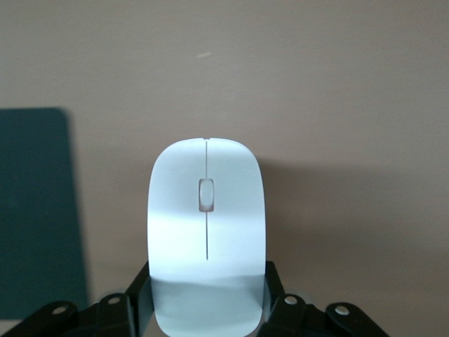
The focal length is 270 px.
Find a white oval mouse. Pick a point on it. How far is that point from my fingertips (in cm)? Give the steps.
Where the fingertips would meet: at (209, 274), depth ≈ 16.4 cm
White oval mouse: at (206, 203), depth ≈ 13.4 cm
Ahead = object depth − fingertip depth = 13.4 − 16.4 = -3.0 cm
Right of the fingertips ≈ 0.0 cm
Down from the fingertips ≈ -4.6 cm
Distance = √(ahead² + right² + down²) = √((-3.0)² + 0.0² + (-4.6)²) = 5.5 cm
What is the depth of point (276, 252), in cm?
25.2
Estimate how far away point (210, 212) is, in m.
0.134
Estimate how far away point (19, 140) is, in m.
0.244
